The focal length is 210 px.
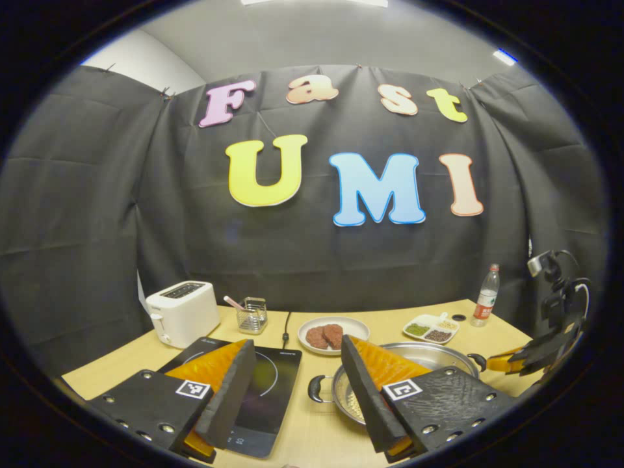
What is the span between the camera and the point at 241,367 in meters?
0.103

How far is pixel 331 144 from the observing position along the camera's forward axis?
78.3cm

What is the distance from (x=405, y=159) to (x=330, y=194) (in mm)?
374

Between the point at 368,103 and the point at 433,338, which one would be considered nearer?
the point at 433,338

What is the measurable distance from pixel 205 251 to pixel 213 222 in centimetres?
14.7

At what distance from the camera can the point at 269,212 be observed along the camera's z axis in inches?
31.44

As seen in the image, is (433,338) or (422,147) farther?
(422,147)

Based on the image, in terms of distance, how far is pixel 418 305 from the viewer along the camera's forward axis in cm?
75.2

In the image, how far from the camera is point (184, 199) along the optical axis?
810 mm

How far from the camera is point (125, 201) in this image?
2.249 ft

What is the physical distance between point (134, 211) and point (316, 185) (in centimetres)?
90.3

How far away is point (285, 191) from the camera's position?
31.29 inches

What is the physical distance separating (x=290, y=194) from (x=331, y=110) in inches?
19.35

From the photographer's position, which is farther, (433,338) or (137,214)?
(137,214)

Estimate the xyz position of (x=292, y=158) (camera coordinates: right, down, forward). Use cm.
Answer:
(-7.6, -34.8, 78.7)

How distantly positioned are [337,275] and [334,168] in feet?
1.573

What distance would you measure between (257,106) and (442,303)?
133.4 cm

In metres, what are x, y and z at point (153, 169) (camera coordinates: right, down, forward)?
(-0.824, -0.396, 0.804)

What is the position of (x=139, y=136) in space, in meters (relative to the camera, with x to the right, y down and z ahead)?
(-0.958, -0.641, 0.735)

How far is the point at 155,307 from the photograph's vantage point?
0.403 metres

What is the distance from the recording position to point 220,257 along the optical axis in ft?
2.675
